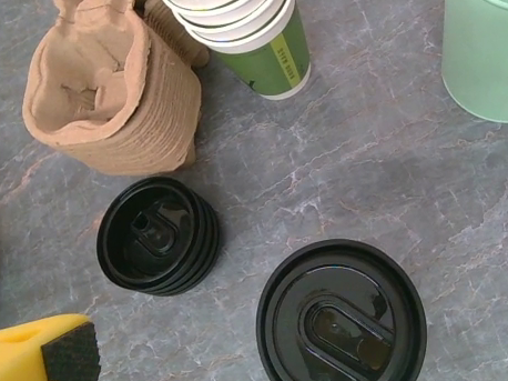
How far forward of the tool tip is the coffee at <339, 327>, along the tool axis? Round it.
9 centimeters.
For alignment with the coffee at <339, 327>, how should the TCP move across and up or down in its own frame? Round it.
1 centimeter to the right, then 9 centimeters down.
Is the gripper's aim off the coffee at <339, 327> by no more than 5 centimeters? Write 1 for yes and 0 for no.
0
